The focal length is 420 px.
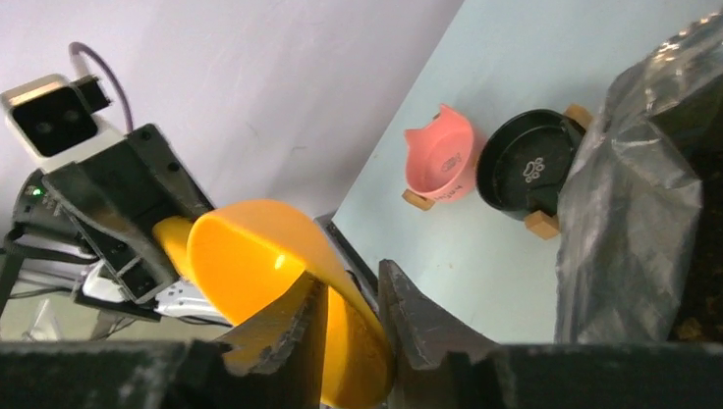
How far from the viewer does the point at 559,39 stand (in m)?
0.58

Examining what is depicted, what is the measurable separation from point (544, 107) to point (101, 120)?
1.655 ft

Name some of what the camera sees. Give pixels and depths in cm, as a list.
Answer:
- pet food [722, 305]: 22.5 cm

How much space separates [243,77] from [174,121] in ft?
0.46

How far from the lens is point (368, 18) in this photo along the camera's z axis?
791 mm

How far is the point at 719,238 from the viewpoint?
0.23 metres

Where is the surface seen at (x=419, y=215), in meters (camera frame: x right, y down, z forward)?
(0.092, 0.018, 0.672)

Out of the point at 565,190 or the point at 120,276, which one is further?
the point at 120,276

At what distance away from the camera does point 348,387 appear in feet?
0.42

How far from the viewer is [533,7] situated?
0.65 m

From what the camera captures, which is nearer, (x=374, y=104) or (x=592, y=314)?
(x=592, y=314)

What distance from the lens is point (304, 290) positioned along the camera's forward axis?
0.11m

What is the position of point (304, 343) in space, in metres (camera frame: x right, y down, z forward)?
(-0.012, 0.029, 0.086)

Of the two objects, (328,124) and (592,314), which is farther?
(328,124)

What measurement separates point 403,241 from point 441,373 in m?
0.63

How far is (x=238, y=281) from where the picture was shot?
172mm

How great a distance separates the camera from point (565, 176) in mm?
456

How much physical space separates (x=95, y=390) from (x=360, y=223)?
761mm
